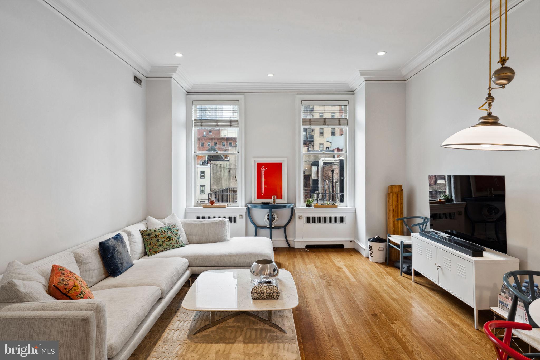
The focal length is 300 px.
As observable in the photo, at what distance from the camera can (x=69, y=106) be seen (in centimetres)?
288

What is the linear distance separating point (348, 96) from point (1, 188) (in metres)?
5.07

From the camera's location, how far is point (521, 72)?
265cm

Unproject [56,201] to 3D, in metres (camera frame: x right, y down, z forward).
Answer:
(-1.95, 0.19, 2.71)

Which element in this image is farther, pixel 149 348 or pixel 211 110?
pixel 211 110

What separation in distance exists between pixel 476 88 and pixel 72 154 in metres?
4.25

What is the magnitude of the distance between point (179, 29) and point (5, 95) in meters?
1.85

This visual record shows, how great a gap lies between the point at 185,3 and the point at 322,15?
1383mm

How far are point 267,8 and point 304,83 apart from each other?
2.52 metres

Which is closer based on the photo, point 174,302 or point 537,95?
point 537,95

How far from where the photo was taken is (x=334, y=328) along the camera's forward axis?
8.70 ft

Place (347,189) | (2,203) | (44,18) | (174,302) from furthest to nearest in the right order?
(347,189)
(174,302)
(44,18)
(2,203)

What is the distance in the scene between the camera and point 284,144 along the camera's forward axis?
5.55 m

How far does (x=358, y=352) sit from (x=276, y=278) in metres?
0.95

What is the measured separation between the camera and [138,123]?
4.40 meters

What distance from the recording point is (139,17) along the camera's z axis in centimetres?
312

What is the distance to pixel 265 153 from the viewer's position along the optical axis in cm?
555

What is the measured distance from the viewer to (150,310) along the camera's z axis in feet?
8.02

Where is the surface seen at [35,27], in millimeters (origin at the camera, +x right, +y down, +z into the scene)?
(-1968, -1280, 2486)

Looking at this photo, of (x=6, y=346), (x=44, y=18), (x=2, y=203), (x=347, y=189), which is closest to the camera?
(x=6, y=346)

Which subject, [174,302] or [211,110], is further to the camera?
[211,110]

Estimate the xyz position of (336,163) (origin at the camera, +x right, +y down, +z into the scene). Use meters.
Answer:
(1.25, -0.31, 5.60)

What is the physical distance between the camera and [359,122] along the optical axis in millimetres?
5242
